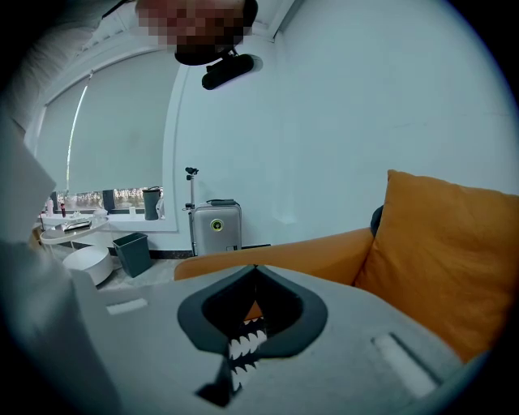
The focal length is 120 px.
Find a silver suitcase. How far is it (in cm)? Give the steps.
Position in the image: (216, 220)
Opposite edges: (192, 228), (240, 225)
Span in the image = sqrt((240 - 192)**2 + (228 - 225)**2) = 48 px
Actual span ~ 31.0 cm
Distance from the camera = focal length * actual span / span in the image = 120 * 31.0 / 48 = 77.5 cm
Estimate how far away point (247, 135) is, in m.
0.955
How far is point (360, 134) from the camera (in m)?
0.421
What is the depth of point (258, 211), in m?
1.093
